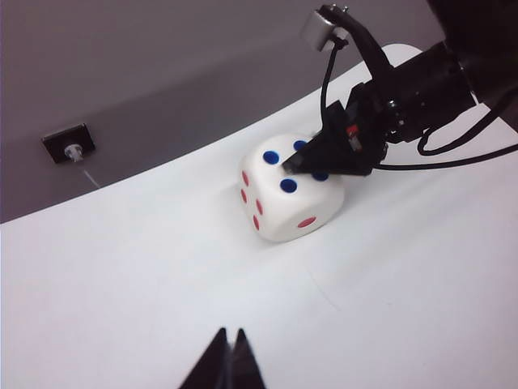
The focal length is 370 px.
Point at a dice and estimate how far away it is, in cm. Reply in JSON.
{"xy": [287, 198], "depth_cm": 33.7}
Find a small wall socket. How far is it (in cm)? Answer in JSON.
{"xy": [66, 143], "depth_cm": 77.5}
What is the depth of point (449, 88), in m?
0.261
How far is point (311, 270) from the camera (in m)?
0.382
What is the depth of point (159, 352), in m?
0.326
